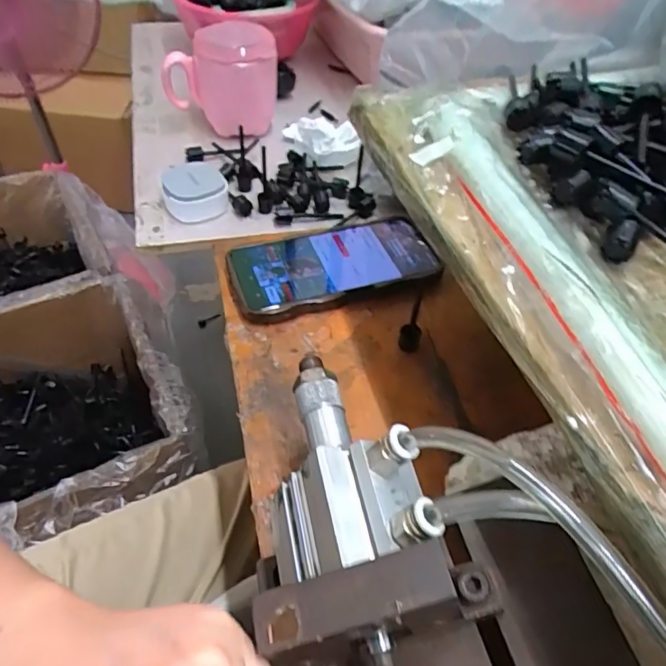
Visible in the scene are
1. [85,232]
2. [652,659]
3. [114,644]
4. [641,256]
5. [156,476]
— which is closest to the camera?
[114,644]

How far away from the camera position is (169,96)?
544 mm

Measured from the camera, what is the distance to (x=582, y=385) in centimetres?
19.4

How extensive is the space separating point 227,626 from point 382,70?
46.0 cm

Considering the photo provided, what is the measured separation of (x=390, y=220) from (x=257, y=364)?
181 millimetres

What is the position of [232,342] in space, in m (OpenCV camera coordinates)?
(-0.073, 0.007, 0.385)

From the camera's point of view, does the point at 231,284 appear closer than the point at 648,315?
No

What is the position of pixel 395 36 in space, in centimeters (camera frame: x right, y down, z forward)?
(5.3, -25.4, 45.3)

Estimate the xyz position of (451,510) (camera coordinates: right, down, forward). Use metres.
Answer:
(0.044, 0.065, 0.194)

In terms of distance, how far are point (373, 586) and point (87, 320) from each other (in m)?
0.740

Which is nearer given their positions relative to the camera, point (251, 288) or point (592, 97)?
point (592, 97)

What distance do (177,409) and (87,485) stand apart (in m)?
0.126

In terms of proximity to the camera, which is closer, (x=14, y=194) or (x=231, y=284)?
(x=231, y=284)

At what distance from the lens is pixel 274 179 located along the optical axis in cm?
49.2

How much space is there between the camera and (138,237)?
0.451 m

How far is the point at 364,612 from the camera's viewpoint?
0.178m

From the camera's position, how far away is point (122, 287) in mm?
772

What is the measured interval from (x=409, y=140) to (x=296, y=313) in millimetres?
151

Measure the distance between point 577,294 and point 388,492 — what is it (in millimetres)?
111

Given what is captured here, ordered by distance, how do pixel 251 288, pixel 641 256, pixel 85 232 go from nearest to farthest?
pixel 641 256 < pixel 251 288 < pixel 85 232

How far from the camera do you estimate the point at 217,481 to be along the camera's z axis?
1.584 feet

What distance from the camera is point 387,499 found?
216mm

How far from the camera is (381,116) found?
13.00 inches
